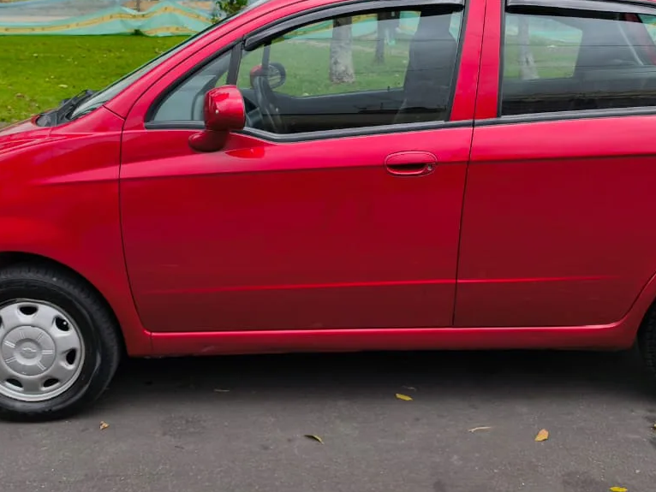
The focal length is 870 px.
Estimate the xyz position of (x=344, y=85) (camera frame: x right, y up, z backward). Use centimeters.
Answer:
(7, 65, -350)

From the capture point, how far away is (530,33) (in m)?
3.39

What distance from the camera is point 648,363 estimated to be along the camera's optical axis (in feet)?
12.0

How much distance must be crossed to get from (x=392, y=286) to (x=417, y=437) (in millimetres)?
596

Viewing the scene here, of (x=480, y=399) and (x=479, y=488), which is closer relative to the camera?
(x=479, y=488)

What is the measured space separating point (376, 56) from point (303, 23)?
1.10 ft

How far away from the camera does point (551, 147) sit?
10.8 feet

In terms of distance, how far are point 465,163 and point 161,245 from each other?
1.21 m

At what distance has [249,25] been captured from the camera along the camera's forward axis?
341cm

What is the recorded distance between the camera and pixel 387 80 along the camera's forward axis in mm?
3484

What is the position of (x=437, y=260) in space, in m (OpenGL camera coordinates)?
(0.43, -0.06, -3.40)

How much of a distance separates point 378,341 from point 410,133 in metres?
0.86

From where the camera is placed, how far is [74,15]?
2500cm

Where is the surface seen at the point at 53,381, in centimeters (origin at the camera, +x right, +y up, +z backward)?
(-109, -53, -354)

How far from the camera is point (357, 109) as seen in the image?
3407 millimetres

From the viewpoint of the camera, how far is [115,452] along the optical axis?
3.37m

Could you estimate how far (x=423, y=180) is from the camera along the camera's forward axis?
3.29 m

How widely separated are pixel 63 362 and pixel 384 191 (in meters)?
1.43

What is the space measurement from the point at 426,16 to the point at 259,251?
1144 mm
